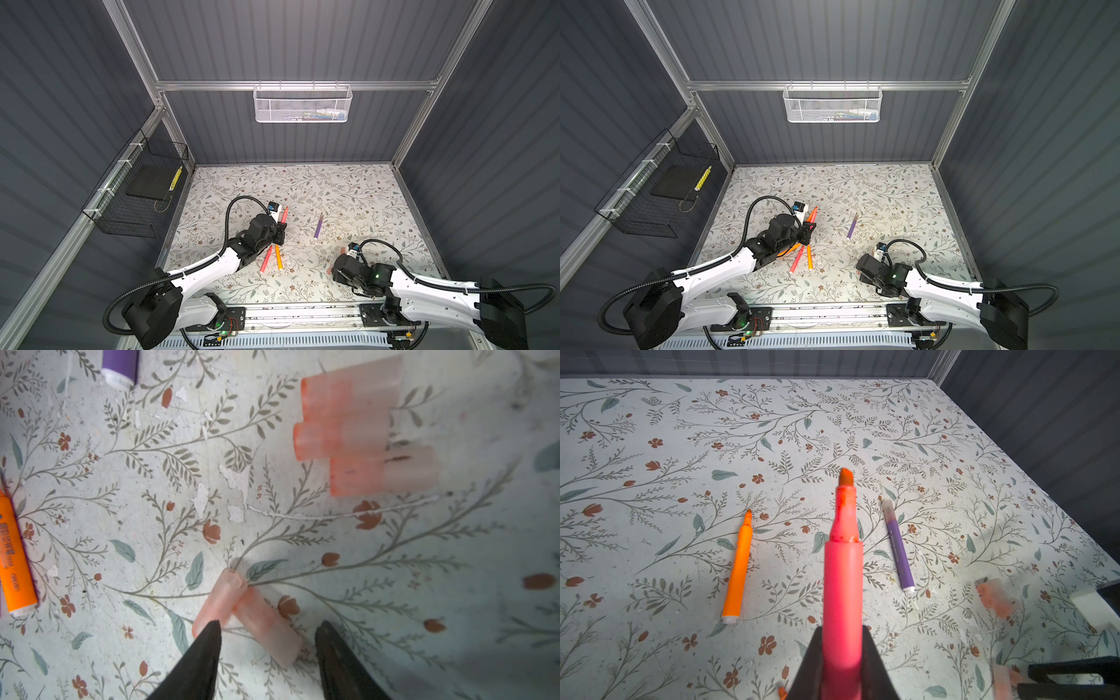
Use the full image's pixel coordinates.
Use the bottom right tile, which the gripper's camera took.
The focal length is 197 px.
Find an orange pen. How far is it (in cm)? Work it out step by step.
Position in the image: (738, 568)
Edge pixels: (729, 623), (751, 513)
Apparent size = sqrt((751 - 729)**2 + (623 - 513)**2) = 112 px
True size ~ 11.7 cm
Distance = focal length * true size / apparent size = 197 * 11.7 / 112 = 20.6 cm
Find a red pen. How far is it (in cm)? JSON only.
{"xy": [843, 573], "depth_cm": 6.9}
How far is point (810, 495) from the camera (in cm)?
29.3
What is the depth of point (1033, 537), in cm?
37.6
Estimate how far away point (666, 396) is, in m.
0.314
